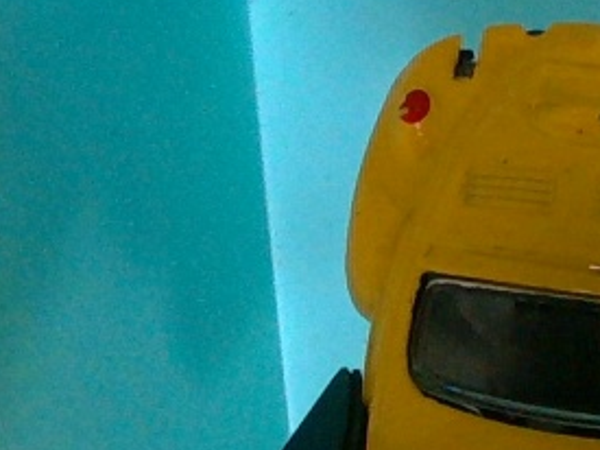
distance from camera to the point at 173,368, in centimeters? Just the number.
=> 19.8
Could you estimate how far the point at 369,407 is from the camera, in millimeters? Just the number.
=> 83
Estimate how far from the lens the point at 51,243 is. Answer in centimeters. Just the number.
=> 16.7
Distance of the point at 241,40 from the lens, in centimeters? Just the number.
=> 22.2
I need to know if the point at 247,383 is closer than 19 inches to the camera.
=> yes
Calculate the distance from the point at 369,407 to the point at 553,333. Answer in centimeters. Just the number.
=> 2.0
